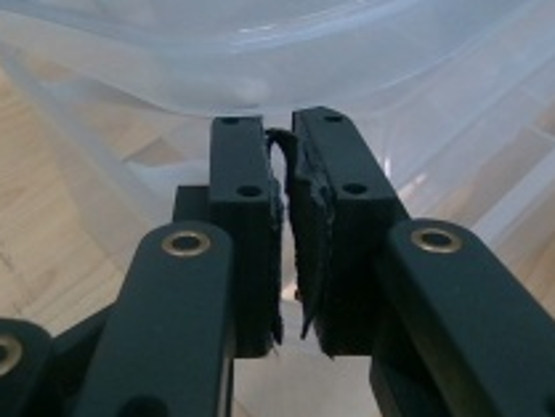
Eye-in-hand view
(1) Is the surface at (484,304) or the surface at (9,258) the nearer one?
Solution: The surface at (484,304).
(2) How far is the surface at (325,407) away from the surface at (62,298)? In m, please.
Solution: 0.122 metres.
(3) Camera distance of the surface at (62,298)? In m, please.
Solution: 0.250 metres.
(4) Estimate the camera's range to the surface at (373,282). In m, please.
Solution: 0.086 metres.
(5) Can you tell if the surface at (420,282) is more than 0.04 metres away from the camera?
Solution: Yes.
